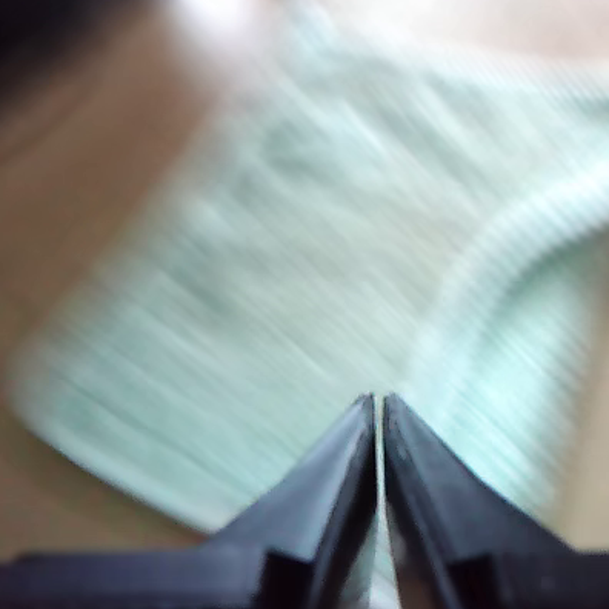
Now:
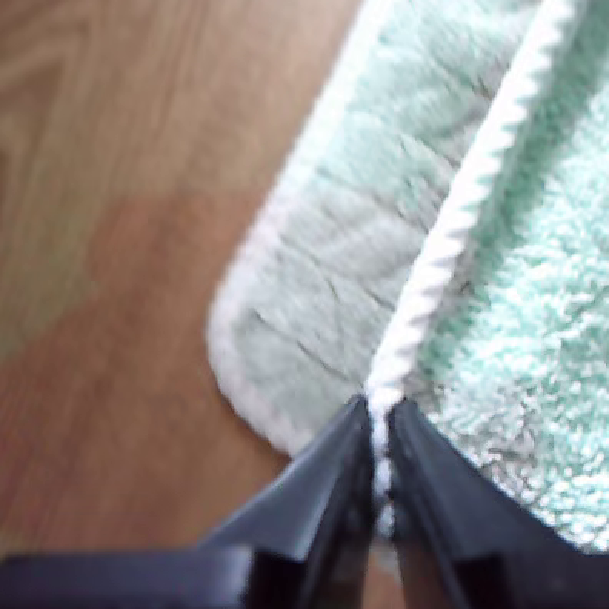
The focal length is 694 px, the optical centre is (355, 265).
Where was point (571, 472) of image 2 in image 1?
hidden
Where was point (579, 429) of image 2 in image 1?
hidden
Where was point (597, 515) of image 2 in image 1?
hidden
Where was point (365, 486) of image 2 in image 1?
on the gripper
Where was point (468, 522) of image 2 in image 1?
on the gripper
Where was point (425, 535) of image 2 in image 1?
on the gripper
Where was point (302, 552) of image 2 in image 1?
on the gripper
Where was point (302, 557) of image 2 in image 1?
on the gripper
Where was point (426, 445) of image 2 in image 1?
on the gripper
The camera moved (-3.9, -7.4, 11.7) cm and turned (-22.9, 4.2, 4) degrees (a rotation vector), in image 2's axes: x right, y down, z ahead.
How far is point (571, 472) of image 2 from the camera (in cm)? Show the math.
Match in image 1: hidden, so can't triangulate
Depth ≈ 16.2 cm
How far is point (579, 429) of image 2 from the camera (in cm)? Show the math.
Match in image 1: hidden, so can't triangulate
Depth ≈ 16.4 cm
